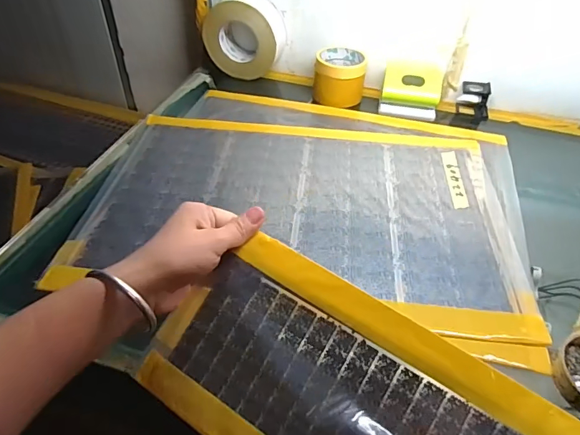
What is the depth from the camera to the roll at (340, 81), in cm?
77.7
